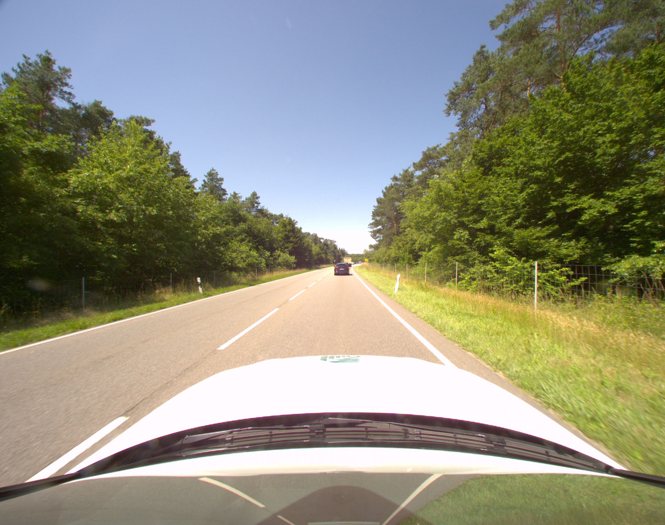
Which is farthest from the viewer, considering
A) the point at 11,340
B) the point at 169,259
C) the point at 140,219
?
the point at 169,259

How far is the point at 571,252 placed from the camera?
10.1 metres

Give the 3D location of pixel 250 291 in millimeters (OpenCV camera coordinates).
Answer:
(-4813, 1677, 13755)

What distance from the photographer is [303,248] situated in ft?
190

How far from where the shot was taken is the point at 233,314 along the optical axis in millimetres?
7492

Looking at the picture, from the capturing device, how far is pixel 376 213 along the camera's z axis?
196 ft

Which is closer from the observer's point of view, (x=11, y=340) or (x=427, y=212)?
(x=11, y=340)

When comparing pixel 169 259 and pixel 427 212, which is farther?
pixel 169 259

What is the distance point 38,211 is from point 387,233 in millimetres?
50816

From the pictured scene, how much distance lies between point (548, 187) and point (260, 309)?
13.6m

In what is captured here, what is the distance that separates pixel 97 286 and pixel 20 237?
7.23 meters

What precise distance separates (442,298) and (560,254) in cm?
518

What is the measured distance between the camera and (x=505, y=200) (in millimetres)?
12207

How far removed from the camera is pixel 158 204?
16495 millimetres

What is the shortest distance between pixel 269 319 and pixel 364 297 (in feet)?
16.2

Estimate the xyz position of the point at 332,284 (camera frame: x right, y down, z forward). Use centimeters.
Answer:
(-33, 163, 1776)

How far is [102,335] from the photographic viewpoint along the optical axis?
217 inches

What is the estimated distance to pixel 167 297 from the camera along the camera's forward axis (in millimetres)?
12155

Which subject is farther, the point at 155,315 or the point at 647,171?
the point at 647,171

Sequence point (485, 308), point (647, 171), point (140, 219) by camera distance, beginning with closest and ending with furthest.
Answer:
point (485, 308) → point (647, 171) → point (140, 219)

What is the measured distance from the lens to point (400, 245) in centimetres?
3875

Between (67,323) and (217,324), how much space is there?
12.8ft

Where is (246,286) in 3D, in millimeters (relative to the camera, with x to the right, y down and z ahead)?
(-6117, 1695, 16746)
